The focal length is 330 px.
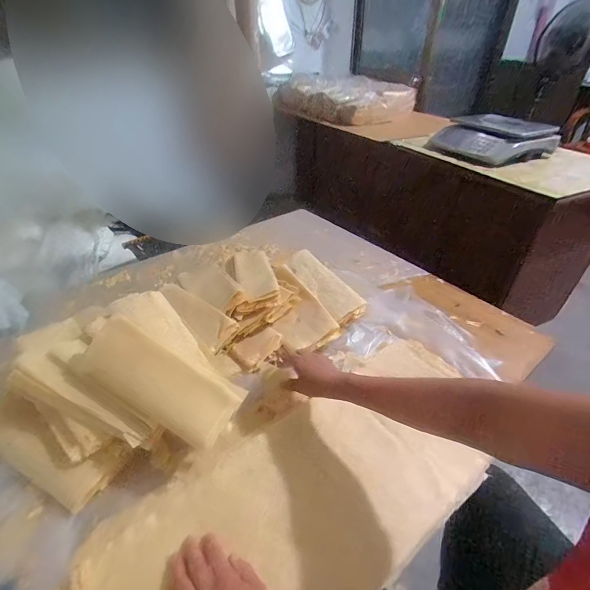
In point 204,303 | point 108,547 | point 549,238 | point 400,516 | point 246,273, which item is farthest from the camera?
point 549,238

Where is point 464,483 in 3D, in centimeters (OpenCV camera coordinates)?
(27.2, 30.2, 53.0)

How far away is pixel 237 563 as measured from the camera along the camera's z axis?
1.422 feet

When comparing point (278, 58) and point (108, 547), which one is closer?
point (108, 547)

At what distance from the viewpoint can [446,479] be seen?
1.771 ft

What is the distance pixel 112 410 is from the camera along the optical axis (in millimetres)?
541

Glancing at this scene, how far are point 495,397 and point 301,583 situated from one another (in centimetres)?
35.5

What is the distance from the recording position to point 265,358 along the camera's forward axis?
2.366 feet

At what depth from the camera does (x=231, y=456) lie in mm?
561

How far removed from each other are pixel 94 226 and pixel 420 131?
79.57 inches

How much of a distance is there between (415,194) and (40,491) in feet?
5.22

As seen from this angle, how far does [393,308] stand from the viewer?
84.7 centimetres

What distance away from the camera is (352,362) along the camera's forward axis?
0.73 m

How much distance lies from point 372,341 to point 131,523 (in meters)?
0.57

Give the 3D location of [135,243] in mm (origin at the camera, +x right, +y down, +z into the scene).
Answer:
(-779, -250, 1615)

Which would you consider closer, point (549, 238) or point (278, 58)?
point (549, 238)

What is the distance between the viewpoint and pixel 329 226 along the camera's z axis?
1.30 metres

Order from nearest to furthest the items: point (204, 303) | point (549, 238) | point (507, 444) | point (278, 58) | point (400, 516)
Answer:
1. point (507, 444)
2. point (400, 516)
3. point (204, 303)
4. point (549, 238)
5. point (278, 58)

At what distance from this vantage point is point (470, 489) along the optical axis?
52.5 cm

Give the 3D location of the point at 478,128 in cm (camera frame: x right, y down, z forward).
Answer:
(72.1, -65.3, 129.7)

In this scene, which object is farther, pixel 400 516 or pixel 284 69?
pixel 284 69

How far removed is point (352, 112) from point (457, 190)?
0.88m

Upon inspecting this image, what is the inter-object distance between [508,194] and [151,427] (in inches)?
50.59
